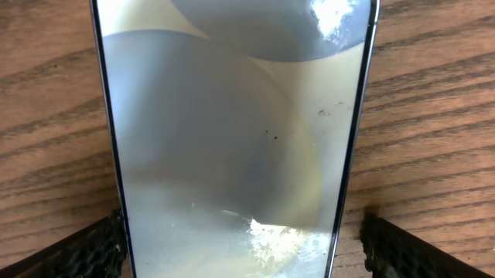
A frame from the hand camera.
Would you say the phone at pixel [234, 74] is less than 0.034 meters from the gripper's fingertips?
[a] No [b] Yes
a

